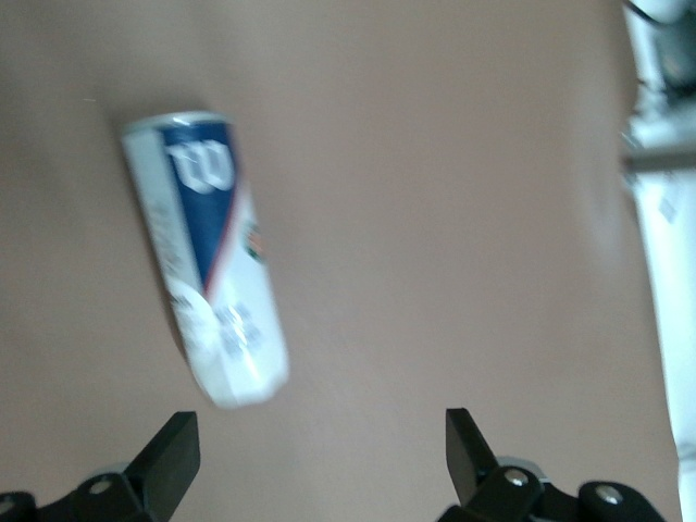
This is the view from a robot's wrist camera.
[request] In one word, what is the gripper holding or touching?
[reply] Nothing
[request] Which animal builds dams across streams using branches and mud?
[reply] Beavers build dams from branches and mud.
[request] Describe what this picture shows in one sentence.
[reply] A blurry white and blue can lies on a plain brownish surface, with two black gripper fingers at the bottom edge and a pale object along the right side.
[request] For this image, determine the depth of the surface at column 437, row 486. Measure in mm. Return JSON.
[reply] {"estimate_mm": 477}
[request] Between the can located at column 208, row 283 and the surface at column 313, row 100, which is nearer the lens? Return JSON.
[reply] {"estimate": "can located at column 208, row 283"}
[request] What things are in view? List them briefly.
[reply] can, black gripper fingers, brownish surface, pale object at right
